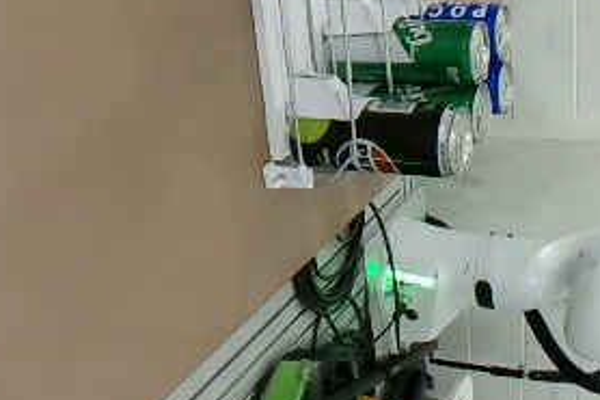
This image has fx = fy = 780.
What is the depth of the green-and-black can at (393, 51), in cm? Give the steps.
Actual size ≈ 13.0 cm
Endpoints: (333, 51), (488, 51)
Size in the image = 488 − 333 = 155 px
Depth = focal length × actual size ÷ size in the image = 780 × 13.0 ÷ 155 = 65.4 cm
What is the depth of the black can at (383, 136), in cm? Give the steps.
Actual size ≈ 13.5 cm
Endpoints: (294, 131), (471, 142)
Size in the image = √((471 − 294)² + (142 − 131)²) = 177 px
Depth = focal length × actual size ÷ size in the image = 780 × 13.5 ÷ 177 = 59.5 cm
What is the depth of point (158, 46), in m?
0.473
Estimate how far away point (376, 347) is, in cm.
116.0
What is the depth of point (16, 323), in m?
0.369
